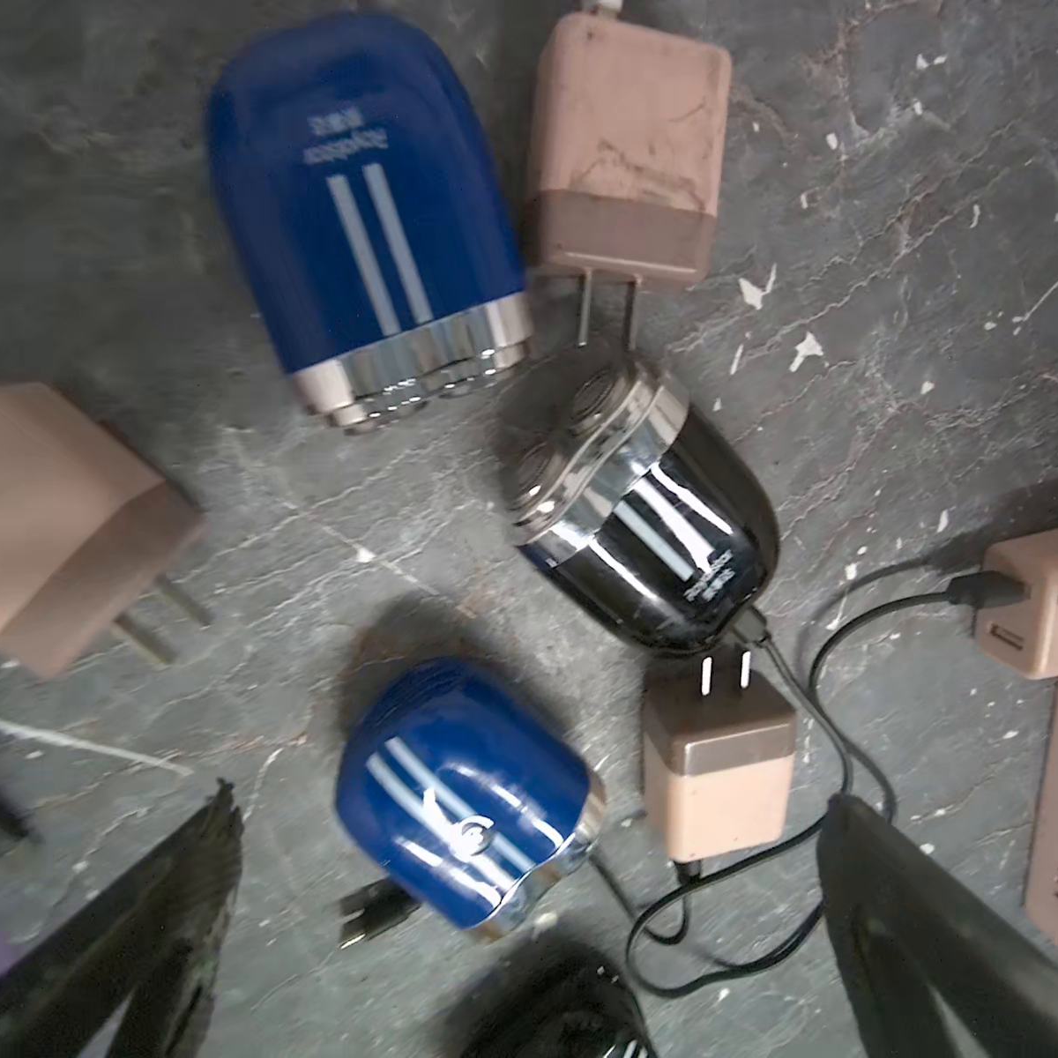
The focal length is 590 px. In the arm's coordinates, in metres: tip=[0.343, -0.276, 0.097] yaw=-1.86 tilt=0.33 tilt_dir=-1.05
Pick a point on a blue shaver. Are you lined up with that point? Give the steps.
Blue shaver: pixel (359, 196)
Where the gripper would land: (465, 625)
Offset right in the image ≈ -0.021 m
Offset up in the image ≈ 0.099 m
Image right, in the arm's axes = (cos(yaw), sin(yaw)) = (cos(-1.86), sin(-1.86)) = (-0.285, -0.958)
Image up, in the arm's axes = (-sin(yaw), cos(yaw)) = (0.958, -0.285)
Move = offset right * image right + offset up * image up = -0.021 * (-0.285, -0.958) + 0.099 * (0.958, -0.285) = (0.101, -0.008) m
New position = tip + move = (0.343, -0.276) + (0.101, -0.008) = (0.444, -0.284) m
Distance to move = sqrt(0.101^2 + (-0.008)^2) = 0.101 m
Lined up (within 0.02 m)? 0.101 >= 0.02, so no
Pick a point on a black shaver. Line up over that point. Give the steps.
Black shaver: pixel (641, 509)
Where the gripper would land: (465, 625)
Offset right in the image ≈ 0.037 m
Offset up in the image ≈ 0.039 m
Image right, in the arm's axes = (cos(yaw), sin(yaw)) = (cos(-1.86), sin(-1.86)) = (-0.285, -0.958)
Image up, in the arm's axes = (-sin(yaw), cos(yaw)) = (0.958, -0.285)
Move = offset right * image right + offset up * image up = 0.037 * (-0.285, -0.958) + 0.039 * (0.958, -0.285) = (0.027, -0.047) m
New position = tip + move = (0.343, -0.276) + (0.027, -0.047) = (0.370, -0.323) m
Distance to move = sqrt(0.027^2 + (-0.047)^2) = 0.054 m
Lined up to begin with (within 0.02 m)? 0.054 >= 0.02, so no
